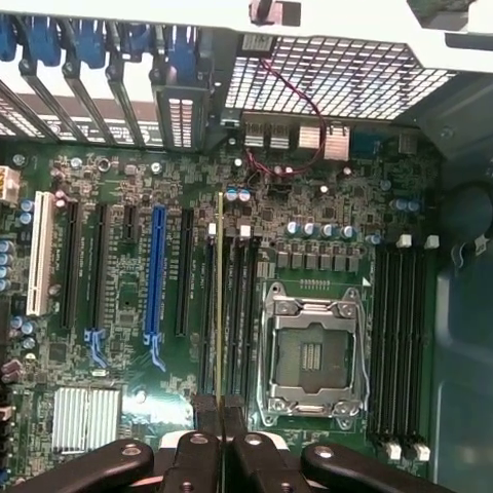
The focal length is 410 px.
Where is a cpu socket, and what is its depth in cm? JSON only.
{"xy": [309, 348], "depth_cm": 29.4}
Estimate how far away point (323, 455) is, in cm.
8.7
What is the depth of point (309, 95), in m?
0.236
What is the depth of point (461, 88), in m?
0.209
